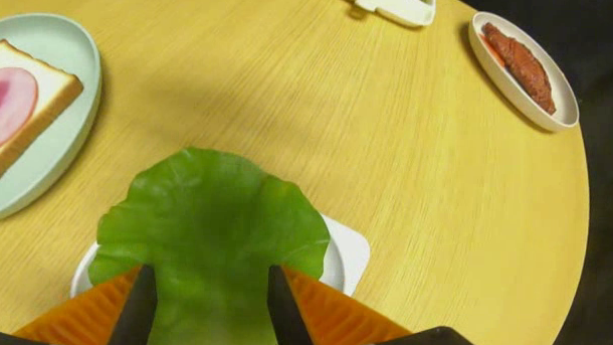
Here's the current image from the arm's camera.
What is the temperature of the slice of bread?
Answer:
The temperature of the bread cannot be determined from the photograph.
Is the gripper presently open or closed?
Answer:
It is open
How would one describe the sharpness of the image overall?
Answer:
Slightly soft
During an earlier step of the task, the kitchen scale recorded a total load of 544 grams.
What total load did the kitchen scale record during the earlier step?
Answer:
The kitchen scale recorded a total load of 544 grams.
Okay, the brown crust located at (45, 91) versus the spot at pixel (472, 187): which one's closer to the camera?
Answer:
The brown crust located at (45, 91)
